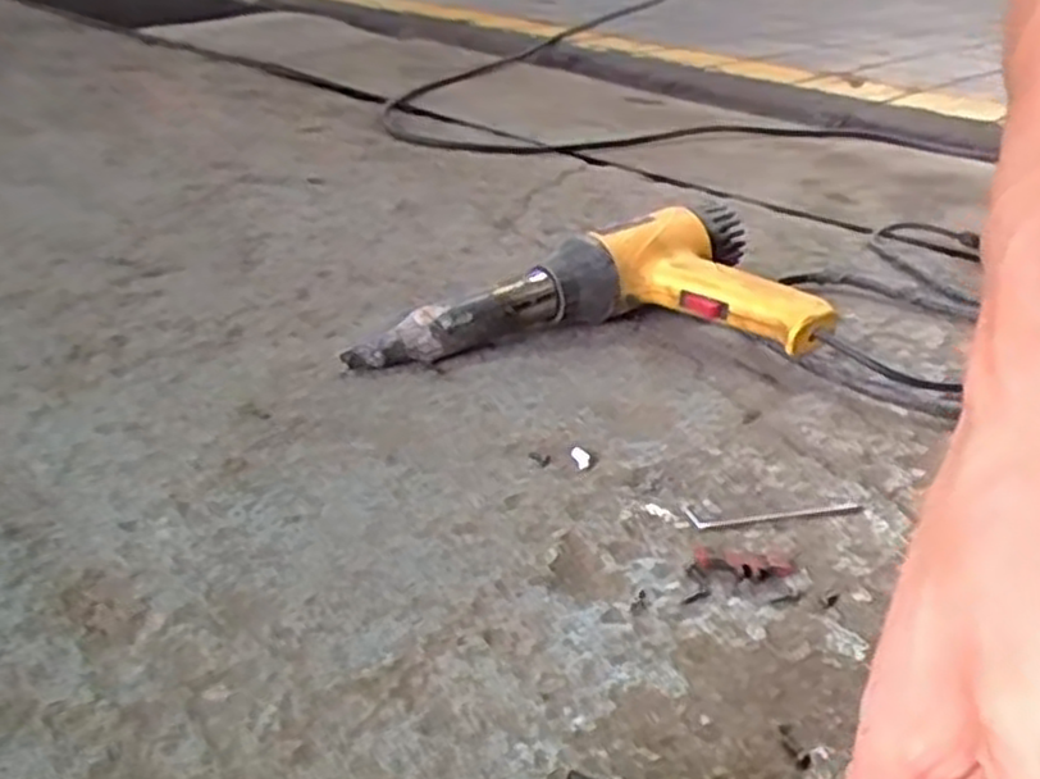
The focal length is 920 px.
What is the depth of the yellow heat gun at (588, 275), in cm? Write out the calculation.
Edge pixels: (339, 354), (812, 341)
Real size ≈ 29.9 cm
Size in the image = √((812 − 339)² + (354 − 341)²) = 473 px
Distance = focal length × real size ÷ size in the image = 920 × 29.9 ÷ 473 = 58.2 cm
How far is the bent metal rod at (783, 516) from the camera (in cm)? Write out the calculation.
Edge pixels: (683, 514), (863, 510)
Real size ≈ 8.5 cm
Size in the image = √((863 − 683)² + (514 − 510)²) = 180 px
Distance = focal length × real size ÷ size in the image = 920 × 8.5 ÷ 180 = 43.4 cm
